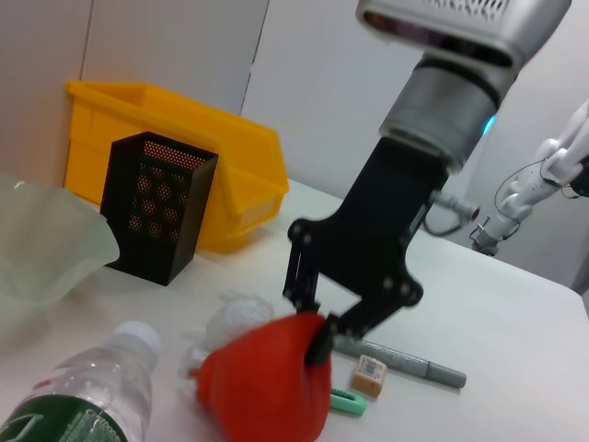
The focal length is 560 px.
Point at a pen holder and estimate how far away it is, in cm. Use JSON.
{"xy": [158, 183], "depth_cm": 45.9}
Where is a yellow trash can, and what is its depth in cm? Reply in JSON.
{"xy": [111, 112], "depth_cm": 56.4}
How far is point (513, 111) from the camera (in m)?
2.417
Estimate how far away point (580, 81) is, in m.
2.307
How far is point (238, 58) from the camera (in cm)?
89.0
